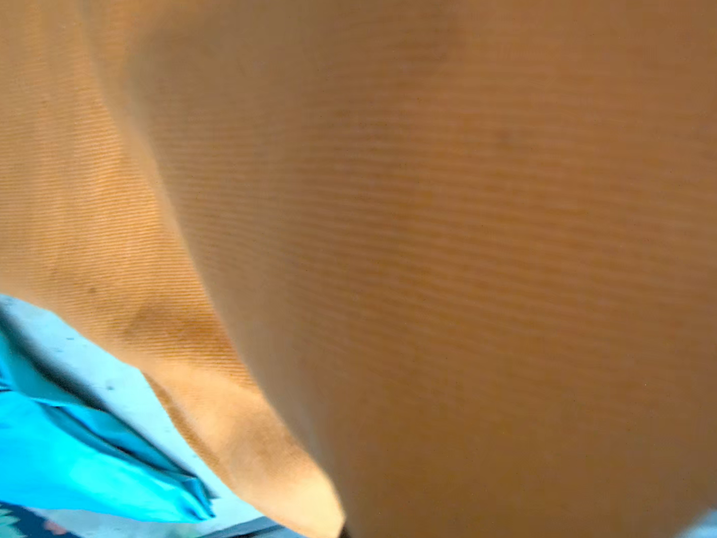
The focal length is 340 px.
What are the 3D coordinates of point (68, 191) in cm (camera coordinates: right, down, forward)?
(-10.8, -2.7, 14.4)

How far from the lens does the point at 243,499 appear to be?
0.269 ft

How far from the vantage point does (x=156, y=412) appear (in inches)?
11.95

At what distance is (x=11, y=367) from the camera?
0.296 meters

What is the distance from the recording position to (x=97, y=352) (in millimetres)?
276

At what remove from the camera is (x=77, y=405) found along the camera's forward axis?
1.033ft

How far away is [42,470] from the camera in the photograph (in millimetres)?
368

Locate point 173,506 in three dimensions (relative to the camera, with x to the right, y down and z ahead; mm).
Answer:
(-178, 217, 366)

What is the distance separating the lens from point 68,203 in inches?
5.77

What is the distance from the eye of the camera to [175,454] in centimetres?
33.6

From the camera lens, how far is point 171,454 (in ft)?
1.109

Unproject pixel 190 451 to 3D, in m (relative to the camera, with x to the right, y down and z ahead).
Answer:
(-0.146, 0.151, 0.328)
